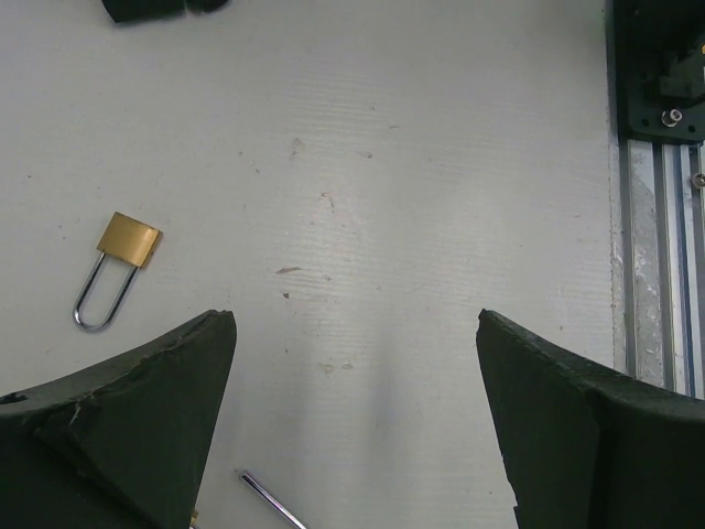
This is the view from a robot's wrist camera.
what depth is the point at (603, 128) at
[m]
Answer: Around 0.331 m.
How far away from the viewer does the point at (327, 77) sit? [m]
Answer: Around 0.307 m.
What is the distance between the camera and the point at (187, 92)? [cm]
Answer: Around 29.3 cm.
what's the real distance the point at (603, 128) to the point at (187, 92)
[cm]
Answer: Around 30.9 cm.
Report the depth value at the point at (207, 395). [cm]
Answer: Around 12.5 cm.
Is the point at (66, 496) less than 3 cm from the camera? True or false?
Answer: False.
